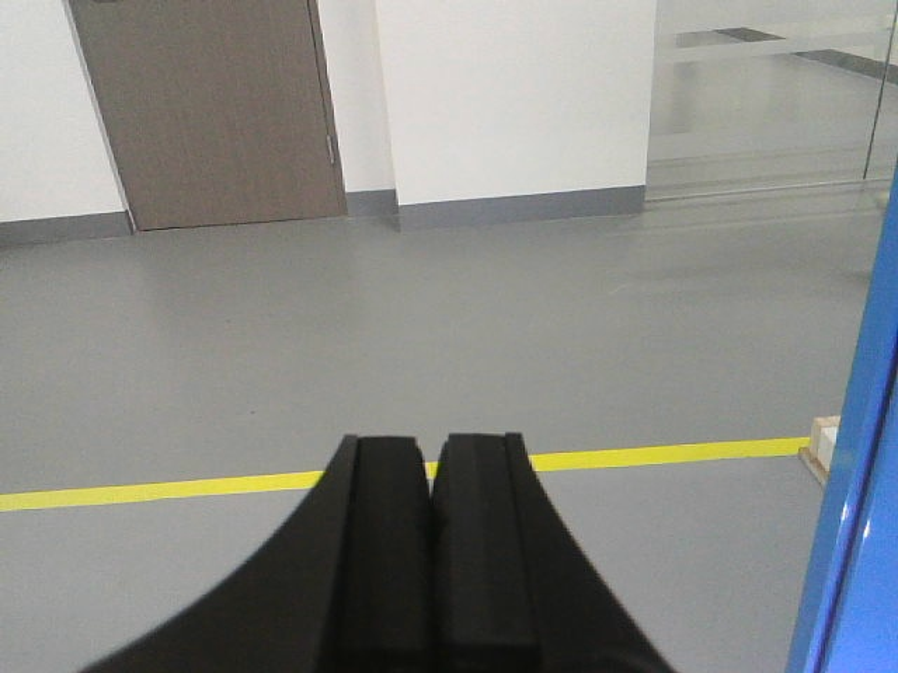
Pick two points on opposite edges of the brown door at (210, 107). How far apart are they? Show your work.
Physical span ≈ 88.4 cm
Opposite edges: (101, 117), (330, 98)
Span in the image = √((330 - 101)² + (117 - 98)²) = 230 px
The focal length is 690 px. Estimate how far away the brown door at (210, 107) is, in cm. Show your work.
Distance = focal length × physical span / span in the image = 690 × 88.4 / 230 = 265.2 cm
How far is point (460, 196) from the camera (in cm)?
262.4
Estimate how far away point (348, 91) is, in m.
2.675
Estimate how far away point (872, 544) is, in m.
0.570
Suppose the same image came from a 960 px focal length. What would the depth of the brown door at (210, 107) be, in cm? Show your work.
Distance = focal length × physical span / span in the image = 960 × 88.4 / 230 = 369.0 cm
